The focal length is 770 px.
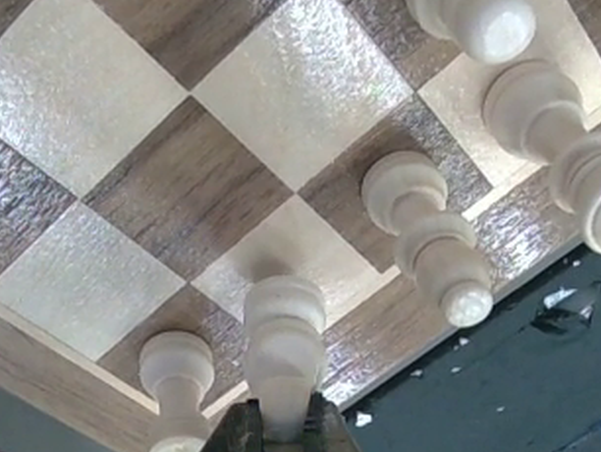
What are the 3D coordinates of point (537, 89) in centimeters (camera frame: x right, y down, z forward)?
(4.3, -2.5, 14.6)

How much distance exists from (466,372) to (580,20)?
112 mm

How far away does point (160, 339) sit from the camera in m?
0.170

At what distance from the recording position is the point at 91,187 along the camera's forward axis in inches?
5.90

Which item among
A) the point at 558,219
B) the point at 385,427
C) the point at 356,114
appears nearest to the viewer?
the point at 356,114

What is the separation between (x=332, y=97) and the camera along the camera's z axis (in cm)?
14.9

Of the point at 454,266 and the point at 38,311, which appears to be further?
the point at 38,311

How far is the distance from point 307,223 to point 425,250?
3.5cm

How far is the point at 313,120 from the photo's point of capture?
0.151m

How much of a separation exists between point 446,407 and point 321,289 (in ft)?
0.273

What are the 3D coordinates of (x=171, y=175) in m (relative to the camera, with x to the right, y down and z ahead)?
(-0.025, -0.010, 0.152)

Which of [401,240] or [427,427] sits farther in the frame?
[427,427]

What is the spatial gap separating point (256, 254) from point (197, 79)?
0.040 meters

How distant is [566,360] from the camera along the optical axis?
8.98 inches

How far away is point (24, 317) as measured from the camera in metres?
0.163

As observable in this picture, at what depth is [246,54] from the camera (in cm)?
14.2

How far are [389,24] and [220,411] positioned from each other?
0.099 metres

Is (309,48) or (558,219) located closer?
(309,48)

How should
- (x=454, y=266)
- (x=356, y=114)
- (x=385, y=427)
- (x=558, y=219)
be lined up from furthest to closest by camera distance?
(x=385, y=427) → (x=558, y=219) → (x=356, y=114) → (x=454, y=266)

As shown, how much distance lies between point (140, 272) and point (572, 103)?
0.091m

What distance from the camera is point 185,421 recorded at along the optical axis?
0.498 ft

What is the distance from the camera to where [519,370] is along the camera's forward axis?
22.9 cm

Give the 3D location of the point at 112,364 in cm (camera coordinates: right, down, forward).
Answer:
(-4.3, 3.2, 17.4)
